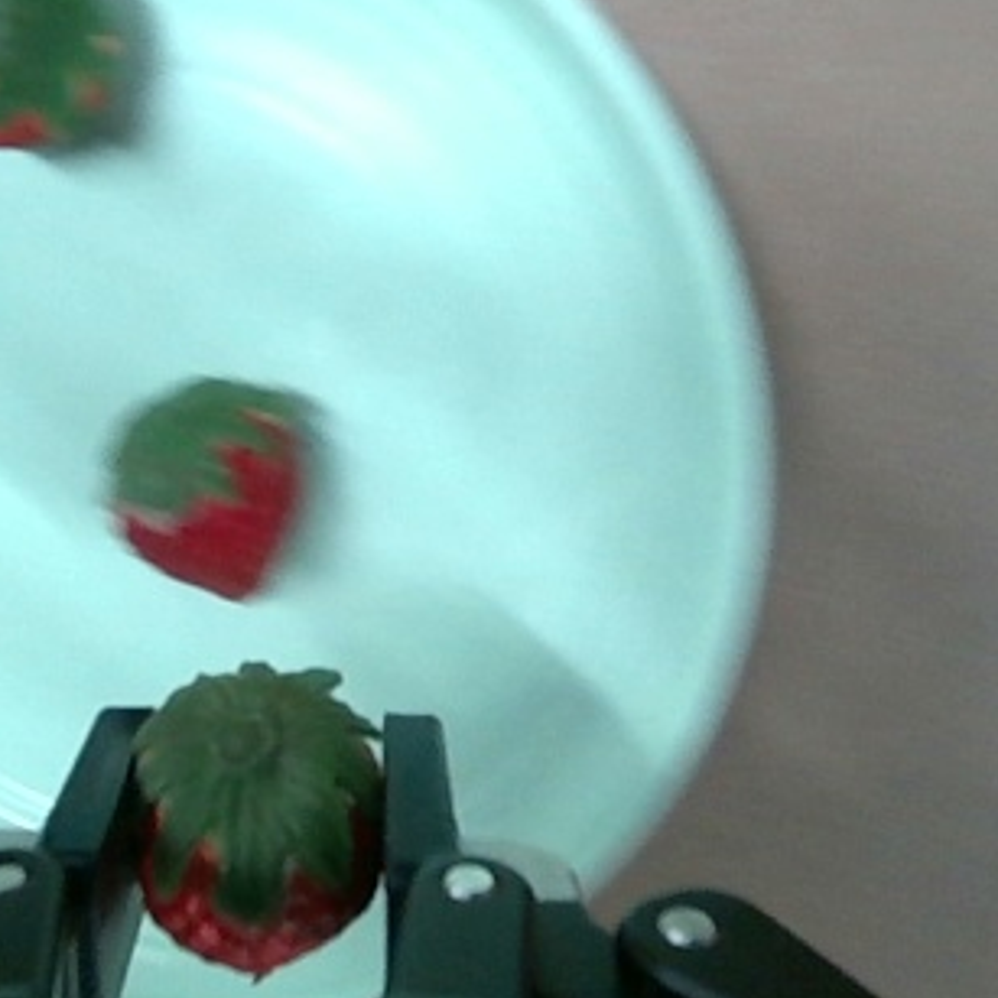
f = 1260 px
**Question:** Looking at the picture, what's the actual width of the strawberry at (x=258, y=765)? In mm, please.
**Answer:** My estimate is 25 mm.

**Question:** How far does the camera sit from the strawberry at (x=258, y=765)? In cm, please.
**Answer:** The depth is 13.3 cm.

